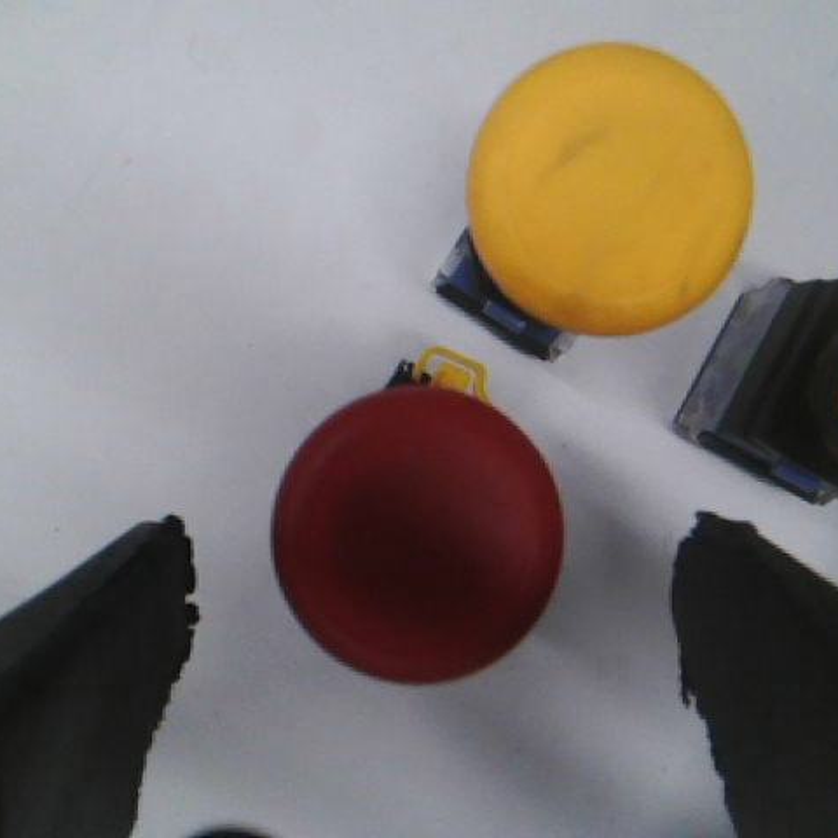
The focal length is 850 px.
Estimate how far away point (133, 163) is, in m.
0.184
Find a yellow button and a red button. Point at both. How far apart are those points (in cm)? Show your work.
Yellow button: at (608, 173), depth ≈ 11.3 cm
Red button: at (419, 531), depth ≈ 11.1 cm
Offset across the image ≈ 5.3 cm
Depth offset = 11.3 - 11.1 = 0.2 cm
Distance = sqrt(offset across the image^2 + depth offset^2) = sqrt(5.3^2 + 0.2^2) = 5.3 cm
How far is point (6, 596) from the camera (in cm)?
18.3
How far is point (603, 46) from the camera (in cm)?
11.6
